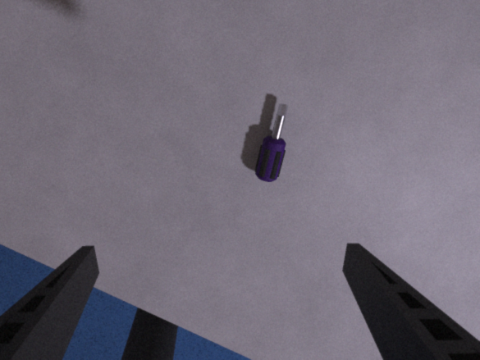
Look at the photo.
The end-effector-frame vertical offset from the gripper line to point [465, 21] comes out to 95 millimetres up.
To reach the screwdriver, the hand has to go right.
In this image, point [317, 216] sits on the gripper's right.
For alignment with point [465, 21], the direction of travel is right.
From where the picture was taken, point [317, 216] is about 331 millimetres away.
